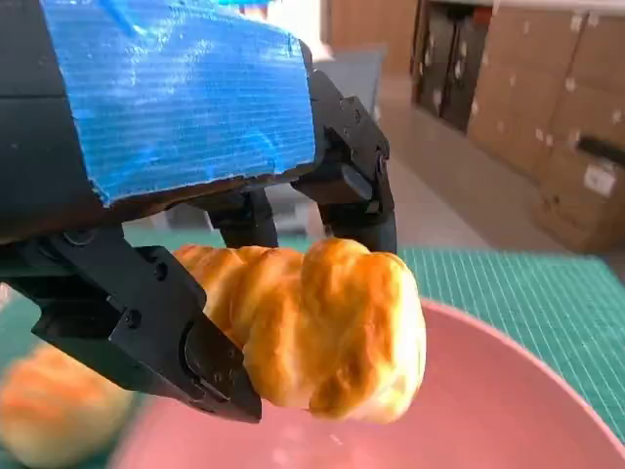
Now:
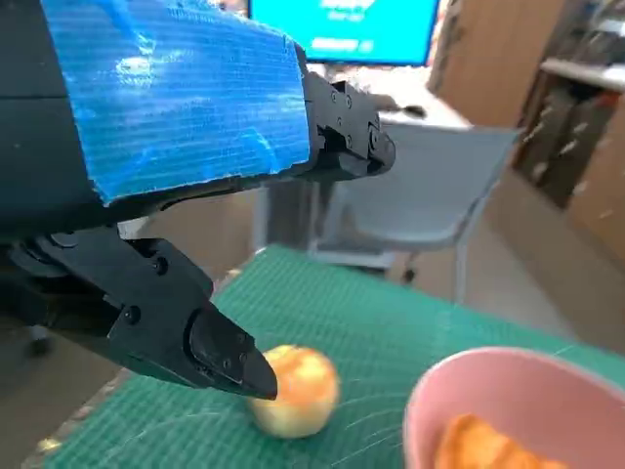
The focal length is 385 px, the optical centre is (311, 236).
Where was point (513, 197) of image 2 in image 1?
[418, 131]
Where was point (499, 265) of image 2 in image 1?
[414, 198]
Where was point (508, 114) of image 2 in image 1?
[399, 51]
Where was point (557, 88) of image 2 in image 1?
[434, 14]
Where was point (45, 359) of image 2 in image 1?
out of view
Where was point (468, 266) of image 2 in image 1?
hidden
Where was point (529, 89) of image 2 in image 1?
[413, 21]
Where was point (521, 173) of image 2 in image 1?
[424, 107]
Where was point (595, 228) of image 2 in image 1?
[494, 142]
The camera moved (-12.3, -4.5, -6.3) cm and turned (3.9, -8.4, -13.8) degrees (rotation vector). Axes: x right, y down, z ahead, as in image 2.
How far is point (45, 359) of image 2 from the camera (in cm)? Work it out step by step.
Same point in image 1: out of view, so can't triangulate
Depth by eye ≈ 122.6 cm
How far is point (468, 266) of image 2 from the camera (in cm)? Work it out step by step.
Same point in image 1: hidden, so can't triangulate
Depth by eye ≈ 179.9 cm
